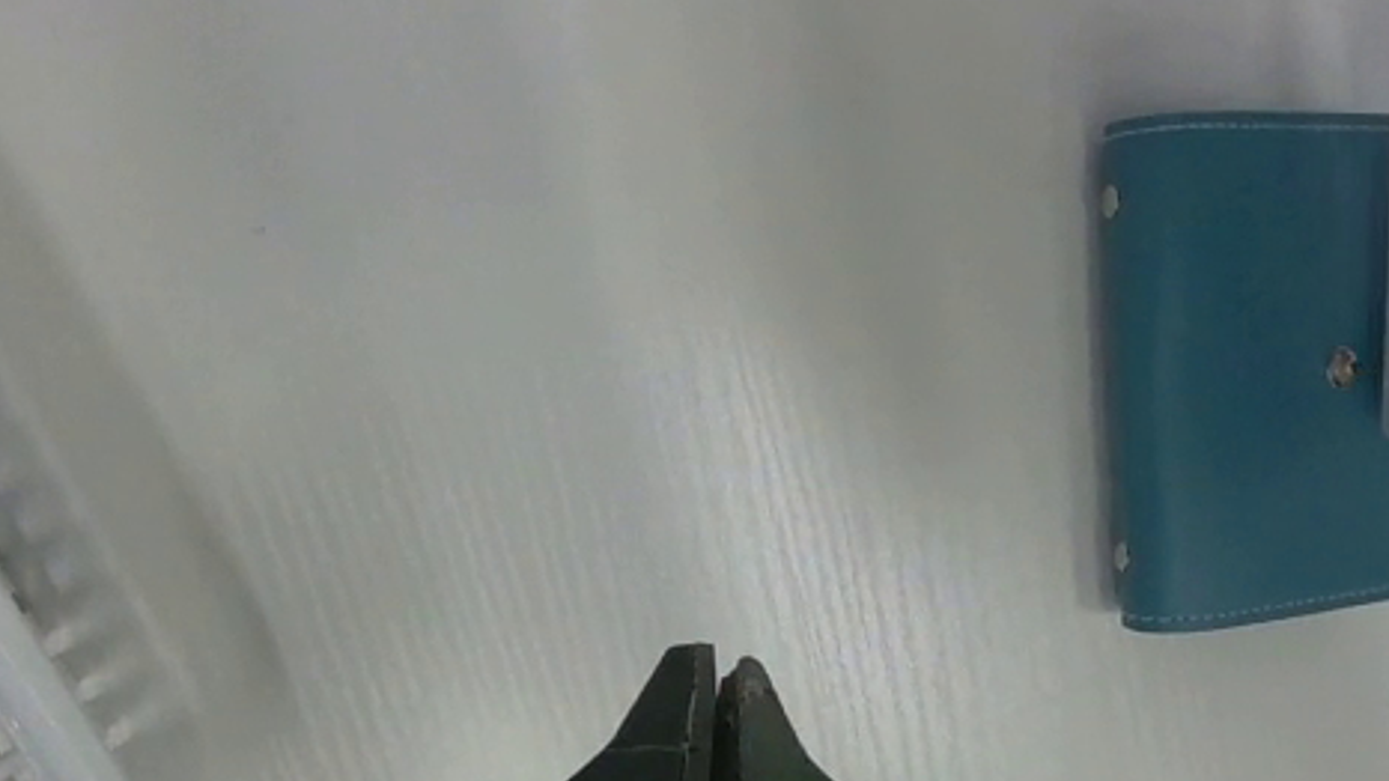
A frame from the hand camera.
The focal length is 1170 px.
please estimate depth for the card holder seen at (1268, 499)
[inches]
The camera is 9.5 in from the card holder seen at (1268, 499).

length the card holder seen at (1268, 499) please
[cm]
It's 10.3 cm long.

